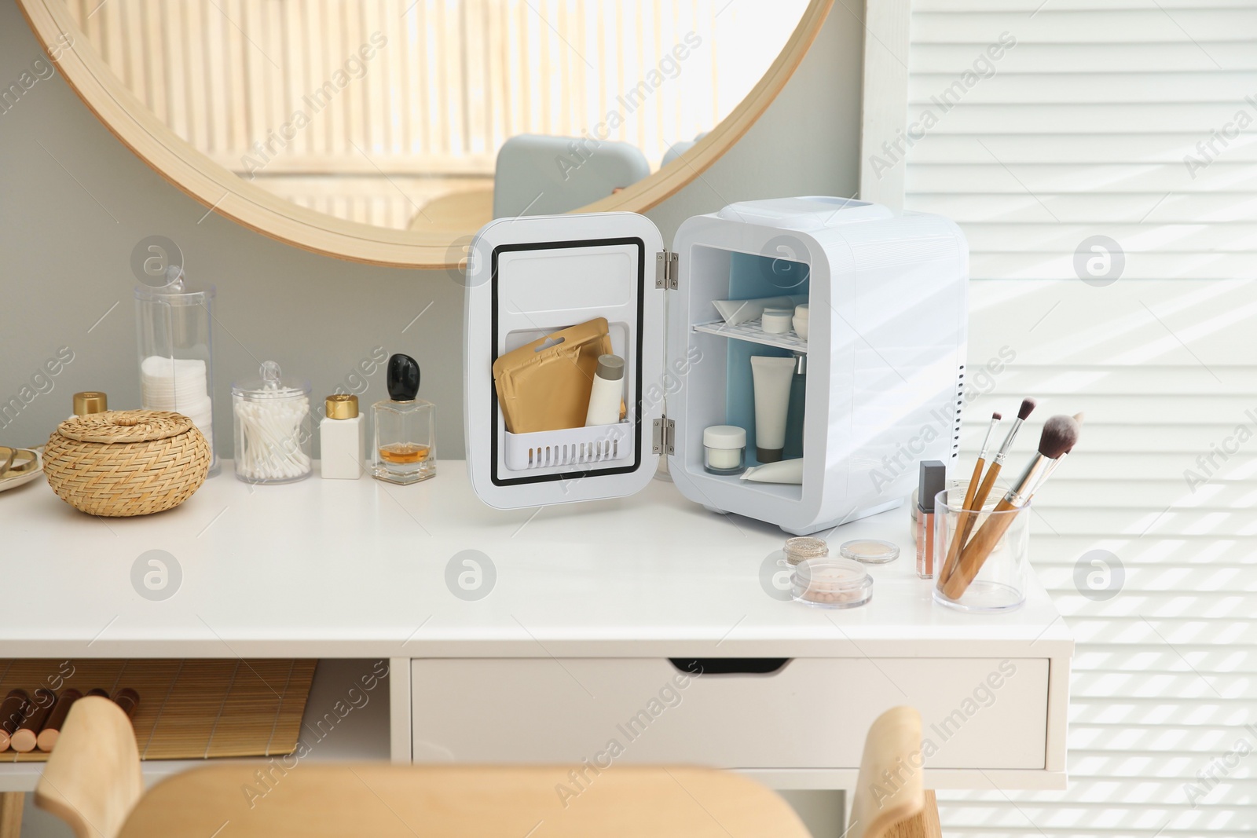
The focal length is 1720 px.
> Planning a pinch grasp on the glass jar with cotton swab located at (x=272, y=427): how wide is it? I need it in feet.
Just about 0.2 feet.
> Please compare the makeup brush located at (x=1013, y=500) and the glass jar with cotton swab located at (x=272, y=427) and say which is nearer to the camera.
Closer: the makeup brush
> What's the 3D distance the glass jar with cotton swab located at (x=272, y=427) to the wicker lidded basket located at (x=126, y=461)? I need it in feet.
Somewhere around 0.5 feet.
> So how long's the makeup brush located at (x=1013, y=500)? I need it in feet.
About 0.5 feet.
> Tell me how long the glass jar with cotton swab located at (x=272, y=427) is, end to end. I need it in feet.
Approximately 0.3 feet.
